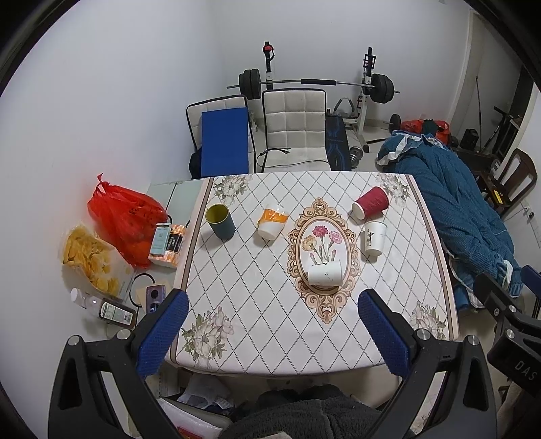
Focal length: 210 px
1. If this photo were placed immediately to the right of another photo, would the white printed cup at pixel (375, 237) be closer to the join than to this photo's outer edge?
no
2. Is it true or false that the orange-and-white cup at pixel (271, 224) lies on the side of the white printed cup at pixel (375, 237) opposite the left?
false
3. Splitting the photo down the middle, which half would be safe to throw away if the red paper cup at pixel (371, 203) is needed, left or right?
left
